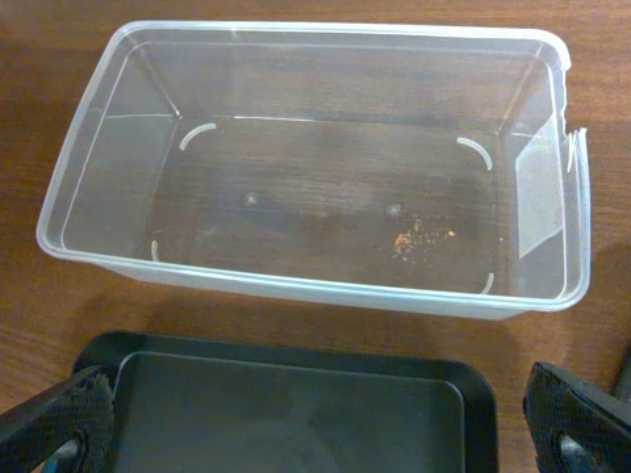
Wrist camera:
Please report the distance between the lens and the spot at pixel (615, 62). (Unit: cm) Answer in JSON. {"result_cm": 37.5}
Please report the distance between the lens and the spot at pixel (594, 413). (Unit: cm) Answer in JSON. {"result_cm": 7.2}
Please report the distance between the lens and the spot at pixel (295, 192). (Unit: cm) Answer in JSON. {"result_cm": 35.8}
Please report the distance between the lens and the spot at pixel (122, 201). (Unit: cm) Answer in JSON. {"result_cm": 33.0}
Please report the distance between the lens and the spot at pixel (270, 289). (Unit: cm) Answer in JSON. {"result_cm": 27.1}
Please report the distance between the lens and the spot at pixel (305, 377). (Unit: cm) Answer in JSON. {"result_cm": 30.1}
